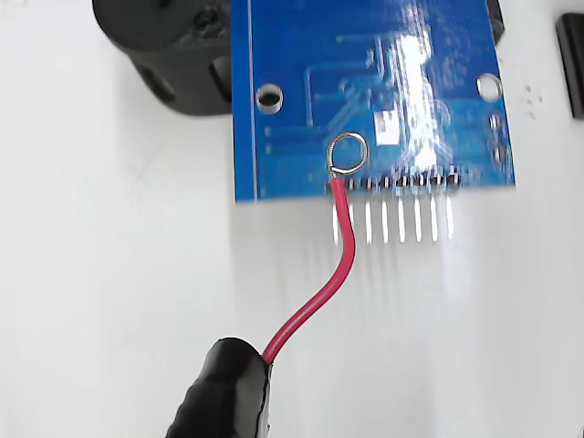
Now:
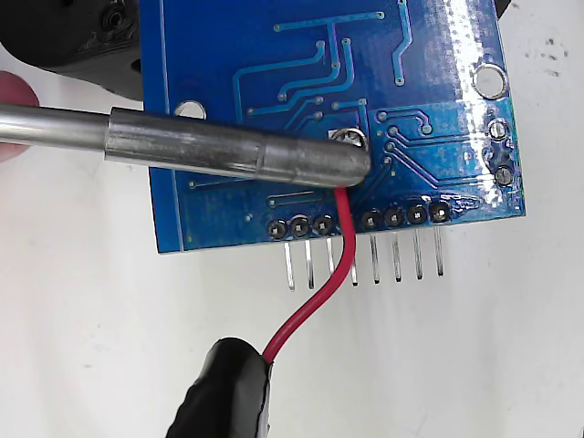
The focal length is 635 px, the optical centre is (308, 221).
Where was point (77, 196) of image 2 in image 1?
[122, 191]
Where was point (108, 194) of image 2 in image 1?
[151, 191]
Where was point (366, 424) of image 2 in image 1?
[367, 402]
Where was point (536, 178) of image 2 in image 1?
[514, 196]
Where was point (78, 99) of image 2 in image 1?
[131, 108]
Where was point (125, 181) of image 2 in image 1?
[168, 180]
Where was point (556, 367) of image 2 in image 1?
[532, 356]
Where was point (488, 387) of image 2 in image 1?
[474, 371]
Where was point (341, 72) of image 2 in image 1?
[384, 73]
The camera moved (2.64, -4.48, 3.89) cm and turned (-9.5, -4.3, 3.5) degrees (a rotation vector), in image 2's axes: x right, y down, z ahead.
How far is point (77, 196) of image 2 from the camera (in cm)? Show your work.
In image 1: (122, 191)
Lens distortion: too large to triangulate
Depth by eye ≈ 23.6 cm
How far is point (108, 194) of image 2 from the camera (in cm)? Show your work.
In image 1: (151, 191)
Lens distortion: too large to triangulate
Depth by eye ≈ 23.4 cm
